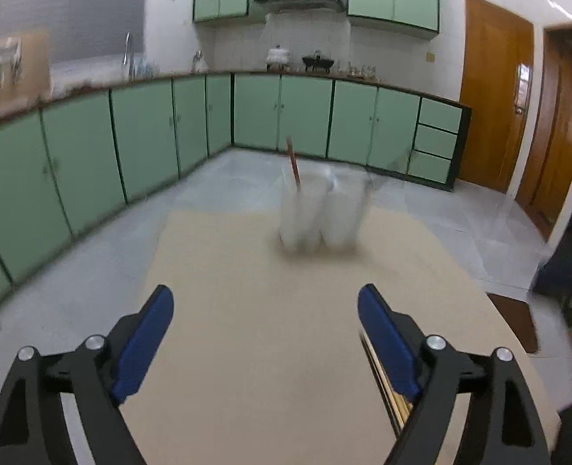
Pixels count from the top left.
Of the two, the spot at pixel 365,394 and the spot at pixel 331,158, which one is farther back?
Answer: spot at pixel 331,158
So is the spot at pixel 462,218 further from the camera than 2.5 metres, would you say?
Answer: nope
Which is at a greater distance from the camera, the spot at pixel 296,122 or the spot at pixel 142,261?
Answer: spot at pixel 296,122
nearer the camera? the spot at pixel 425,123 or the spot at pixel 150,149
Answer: spot at pixel 150,149
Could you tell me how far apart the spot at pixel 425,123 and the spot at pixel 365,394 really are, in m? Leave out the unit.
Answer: 2.20
